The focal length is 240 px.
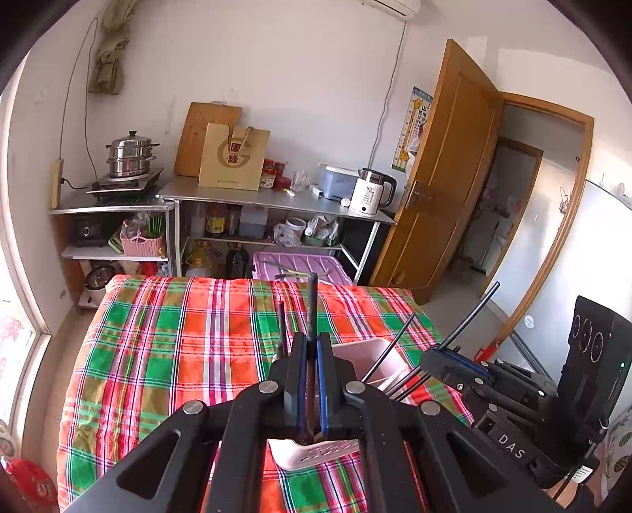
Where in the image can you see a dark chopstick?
(313, 304)

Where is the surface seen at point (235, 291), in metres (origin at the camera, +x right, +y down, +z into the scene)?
(-0.165, 0.033, 0.498)

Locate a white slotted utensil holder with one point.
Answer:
(371, 359)

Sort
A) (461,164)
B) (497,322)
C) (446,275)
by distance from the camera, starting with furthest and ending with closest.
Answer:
1. (446,275)
2. (497,322)
3. (461,164)

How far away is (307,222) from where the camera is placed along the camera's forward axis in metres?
1.548

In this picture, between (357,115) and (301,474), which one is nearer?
(301,474)

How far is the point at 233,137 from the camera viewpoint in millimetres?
961

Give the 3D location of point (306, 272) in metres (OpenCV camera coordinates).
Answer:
(-0.039, -0.022, 1.370)

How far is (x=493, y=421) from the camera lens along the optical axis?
0.090 m

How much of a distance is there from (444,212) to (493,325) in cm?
155.6

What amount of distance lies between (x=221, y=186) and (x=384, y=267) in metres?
1.071

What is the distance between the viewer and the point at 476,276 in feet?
10.175

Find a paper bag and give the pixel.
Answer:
(233, 158)

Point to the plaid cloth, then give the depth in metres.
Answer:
(178, 336), 0.365 metres

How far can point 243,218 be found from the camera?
52.93 inches

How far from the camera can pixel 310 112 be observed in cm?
121.8

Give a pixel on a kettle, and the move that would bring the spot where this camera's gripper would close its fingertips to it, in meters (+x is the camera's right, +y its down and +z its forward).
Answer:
(371, 191), offset (0.293, -0.457, 1.009)

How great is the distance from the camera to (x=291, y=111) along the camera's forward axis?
1.190 meters

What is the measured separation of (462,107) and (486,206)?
256.3 centimetres

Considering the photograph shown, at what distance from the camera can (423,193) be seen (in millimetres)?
1254

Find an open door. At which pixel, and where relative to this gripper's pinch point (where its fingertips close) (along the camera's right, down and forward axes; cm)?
(446, 166), offset (81.2, -70.4, 107.3)

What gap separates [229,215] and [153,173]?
524 millimetres

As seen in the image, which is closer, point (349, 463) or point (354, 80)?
point (349, 463)
